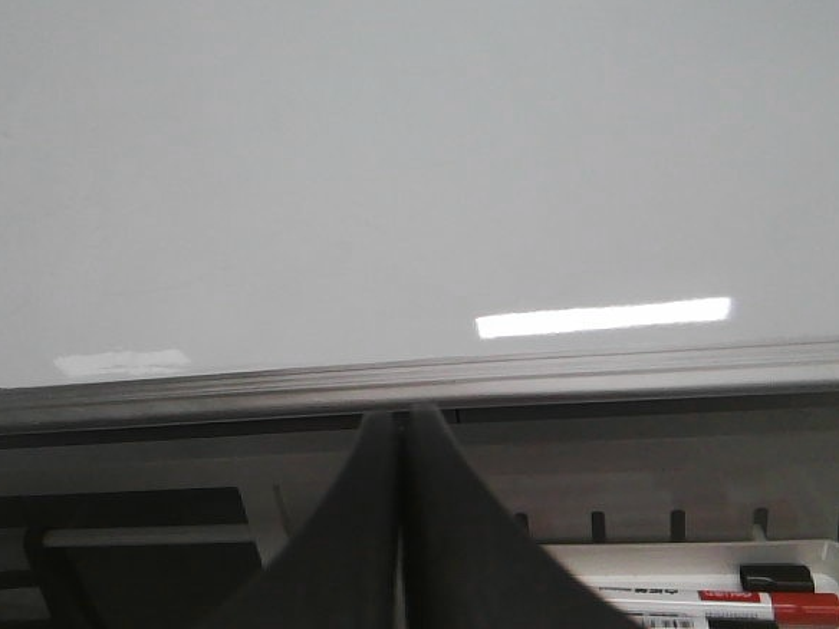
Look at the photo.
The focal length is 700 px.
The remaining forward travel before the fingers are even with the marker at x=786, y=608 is 6.6 inches.
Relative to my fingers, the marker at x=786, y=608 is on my right.
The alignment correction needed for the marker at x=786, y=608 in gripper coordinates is 7.5 inches to the right and 8.2 inches down.
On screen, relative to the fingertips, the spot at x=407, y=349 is higher.
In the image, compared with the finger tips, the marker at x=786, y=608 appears lower.
